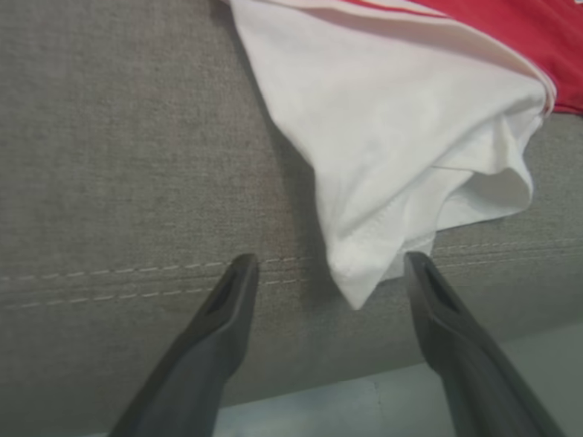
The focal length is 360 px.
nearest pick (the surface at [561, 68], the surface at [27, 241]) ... the surface at [27, 241]
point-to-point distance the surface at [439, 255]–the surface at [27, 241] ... 13.6 cm
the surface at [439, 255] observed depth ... 14.5 cm
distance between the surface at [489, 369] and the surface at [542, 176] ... 14.1 cm
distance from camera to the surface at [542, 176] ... 16.3 cm
